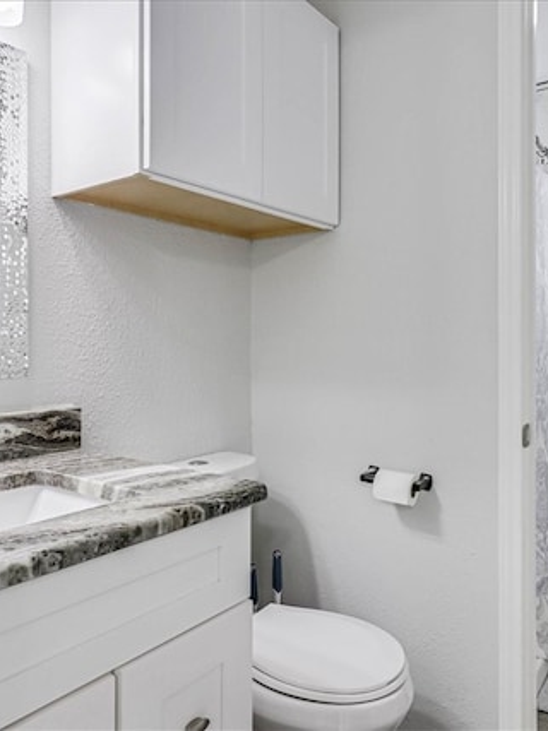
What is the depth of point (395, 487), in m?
1.562
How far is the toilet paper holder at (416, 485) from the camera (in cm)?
156.6
